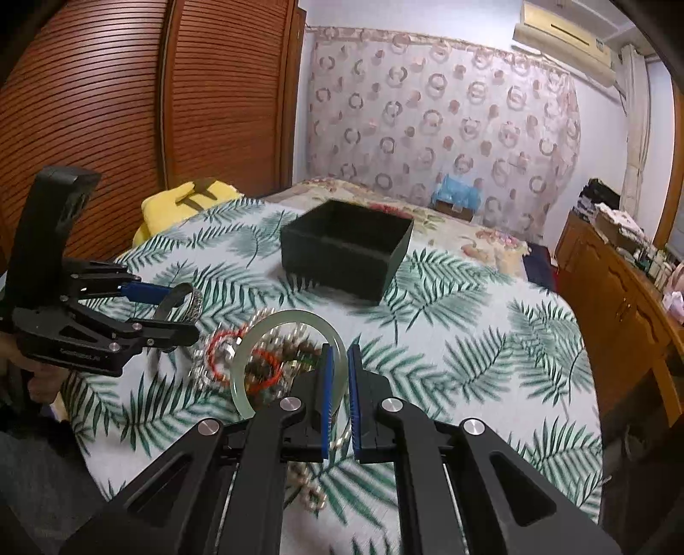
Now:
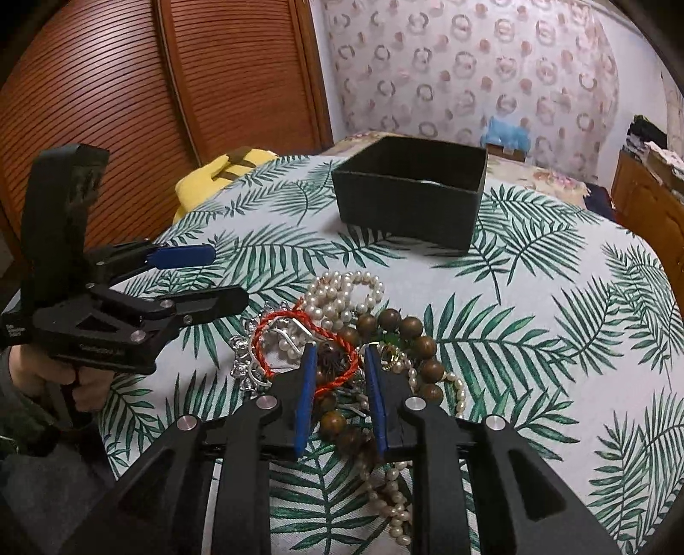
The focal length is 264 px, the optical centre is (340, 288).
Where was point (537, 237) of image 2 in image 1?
[443, 294]
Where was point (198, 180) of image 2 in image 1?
[163, 202]
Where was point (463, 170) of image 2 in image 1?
[390, 235]
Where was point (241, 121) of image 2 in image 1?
[212, 149]
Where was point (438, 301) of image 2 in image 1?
[347, 339]
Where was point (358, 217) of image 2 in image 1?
[295, 268]
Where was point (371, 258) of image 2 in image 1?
[301, 301]
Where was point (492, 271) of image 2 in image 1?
[395, 320]
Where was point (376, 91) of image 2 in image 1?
[342, 137]
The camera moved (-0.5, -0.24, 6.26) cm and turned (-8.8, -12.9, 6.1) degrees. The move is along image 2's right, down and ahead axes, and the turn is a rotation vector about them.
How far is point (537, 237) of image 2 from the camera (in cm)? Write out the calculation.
In image 1: (443, 294)
Lens distortion: too large to triangulate
Depth by eye ≈ 20.1 cm
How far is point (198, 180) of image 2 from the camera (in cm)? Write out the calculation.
In image 1: (163, 202)
Lens distortion: too large to triangulate
Depth by eye ≈ 57.9 cm
